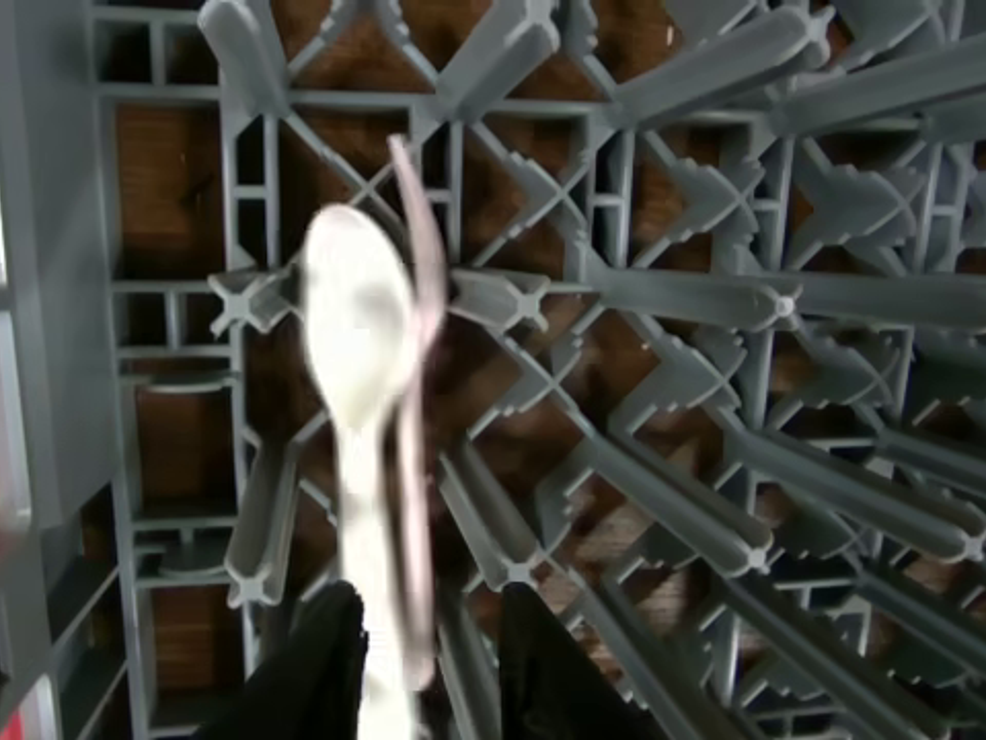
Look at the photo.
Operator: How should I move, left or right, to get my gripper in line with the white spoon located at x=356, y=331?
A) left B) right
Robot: A
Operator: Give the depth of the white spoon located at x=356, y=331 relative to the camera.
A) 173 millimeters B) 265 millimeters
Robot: A
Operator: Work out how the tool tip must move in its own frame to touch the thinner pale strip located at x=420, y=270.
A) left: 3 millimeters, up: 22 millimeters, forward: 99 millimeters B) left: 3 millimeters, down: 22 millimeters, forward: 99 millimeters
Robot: A
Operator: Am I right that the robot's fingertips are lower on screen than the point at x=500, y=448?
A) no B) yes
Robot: B
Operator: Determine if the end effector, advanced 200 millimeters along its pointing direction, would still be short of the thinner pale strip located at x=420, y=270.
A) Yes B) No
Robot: B
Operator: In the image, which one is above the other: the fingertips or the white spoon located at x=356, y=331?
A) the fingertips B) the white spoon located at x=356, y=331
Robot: B
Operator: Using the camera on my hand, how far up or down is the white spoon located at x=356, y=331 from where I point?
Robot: Up: 8 millimeters.
